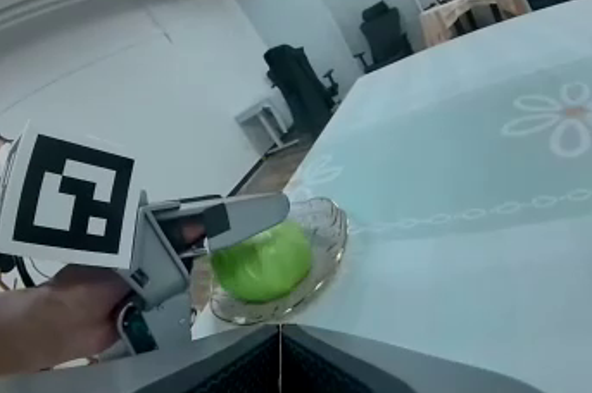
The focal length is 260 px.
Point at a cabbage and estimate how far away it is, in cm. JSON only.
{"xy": [259, 261], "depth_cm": 20.4}
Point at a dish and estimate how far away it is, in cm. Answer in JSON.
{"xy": [330, 223], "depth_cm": 25.3}
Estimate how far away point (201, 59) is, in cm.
300.0
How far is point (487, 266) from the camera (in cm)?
14.0
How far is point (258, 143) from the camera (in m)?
3.48
